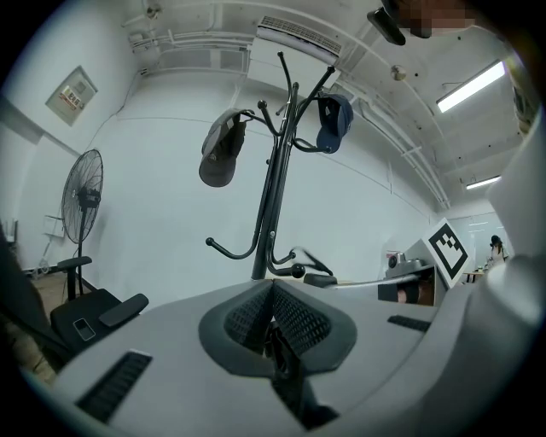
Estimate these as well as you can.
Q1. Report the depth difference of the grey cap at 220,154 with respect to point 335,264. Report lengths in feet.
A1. -3.1 feet

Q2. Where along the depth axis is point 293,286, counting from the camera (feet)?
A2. 0.3 feet

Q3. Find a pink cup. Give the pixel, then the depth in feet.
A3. no pink cup visible

